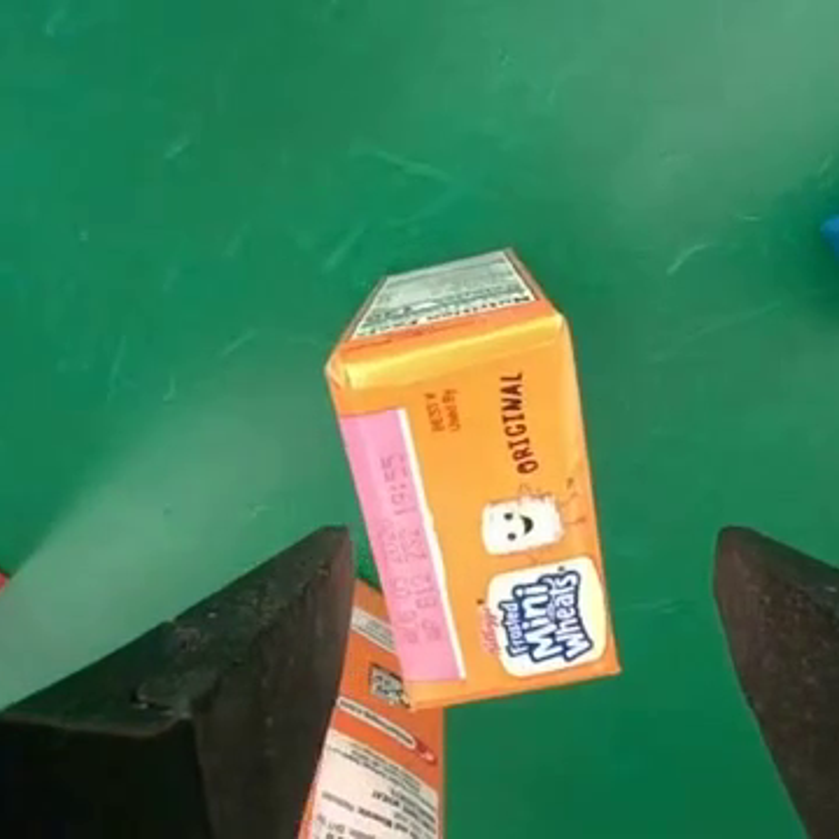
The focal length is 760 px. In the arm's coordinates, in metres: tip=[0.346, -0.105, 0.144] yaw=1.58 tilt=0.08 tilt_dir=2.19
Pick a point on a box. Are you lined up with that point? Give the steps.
Box: at (462, 499)
Spot straight below the gripper: (517, 493)
Error right in the image ≈ -0.010 m
Error up in the image ≈ -0.001 m
Image right, in the arm's axes = (cos(yaw), sin(yaw)) = (cos(1.58), sin(1.58)) = (-0.009, 1.000)
Image up, in the arm's axes = (-sin(yaw), cos(yaw)) = (-1.000, -0.009)
Move = error right * image right + error up * image up = -0.010 * (-0.009, 1.000) + (-0.001) * (-1.000, -0.009) = (0.001, -0.010) m
New position = tip + move = (0.346, -0.105) + (0.001, -0.010) = (0.347, -0.115) m
Length of the move = sqrt(0.001^2 + (-0.010)^2) = 0.010 m
Lined up (within 0.02 m)? 0.010 < 0.02, so yes
